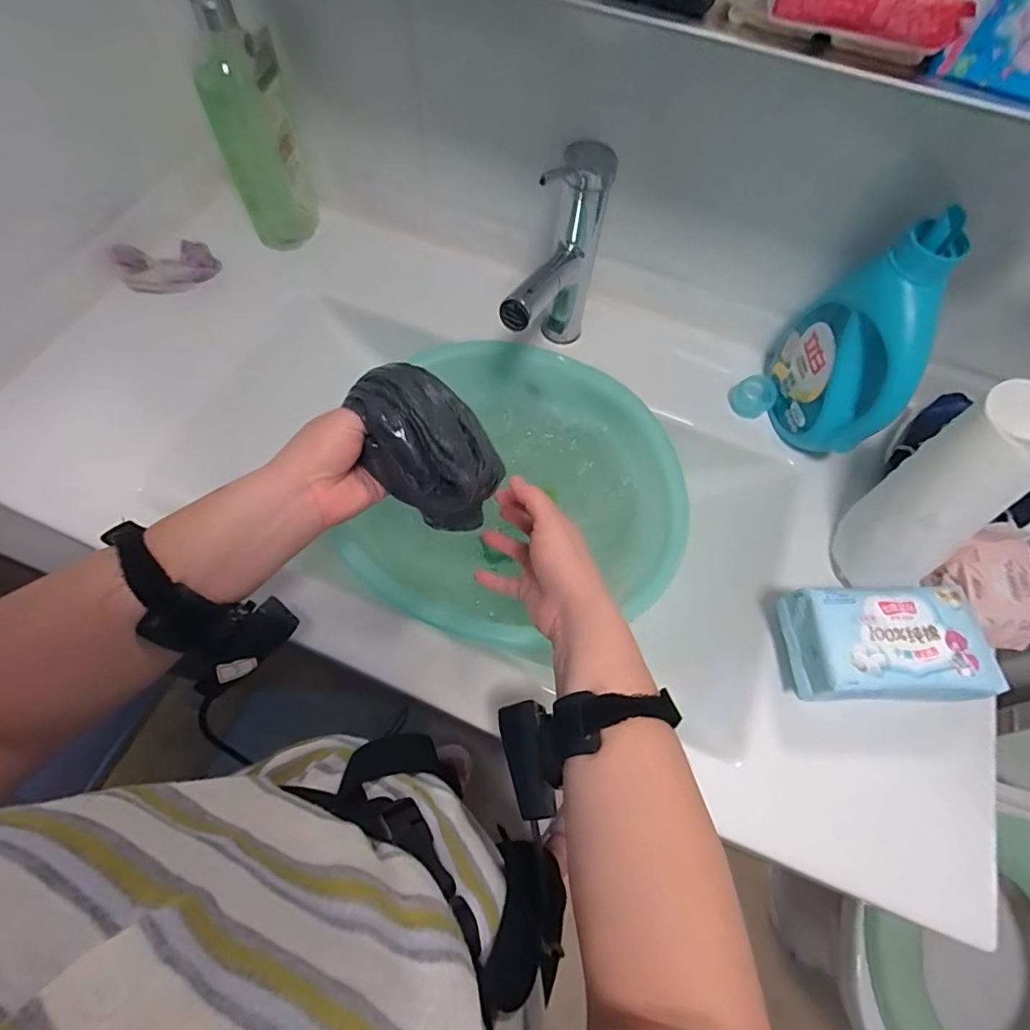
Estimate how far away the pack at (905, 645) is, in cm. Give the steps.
Endpoints: (782, 649), (991, 648)
True size ≈ 17.3 cm
Size in pixels = √((991 - 782)² + (649 - 648)²) = 209 px
Focal length ≈ 520 px
Distance = focal length · true size / size in pixels = 520 · 17.3 / 209 = 43.0 cm
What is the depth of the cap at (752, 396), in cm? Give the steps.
Endpoints: (727, 396), (777, 396)
True size ≈ 5.6 cm
Size in pixels = 777 - 727 = 50 px
Distance = focal length · true size / size in pixels = 520 · 5.6 / 50 = 58.2 cm
